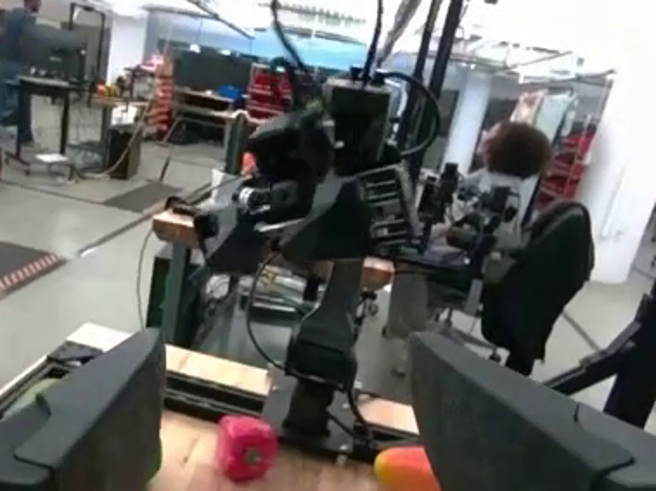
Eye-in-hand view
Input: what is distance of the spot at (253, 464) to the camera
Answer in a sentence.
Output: I'd say 65.6 cm.
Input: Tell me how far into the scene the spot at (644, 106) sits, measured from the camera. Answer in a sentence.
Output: It's about 498.3 cm away.
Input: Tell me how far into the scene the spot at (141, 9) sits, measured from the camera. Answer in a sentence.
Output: The depth is 520.2 cm.
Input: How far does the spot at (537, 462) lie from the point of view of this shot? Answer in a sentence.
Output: It's 7.1 cm away.
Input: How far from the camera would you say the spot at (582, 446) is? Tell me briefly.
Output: Close to 6.7 cm.
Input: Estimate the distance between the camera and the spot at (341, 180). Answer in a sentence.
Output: That's 45.1 cm.
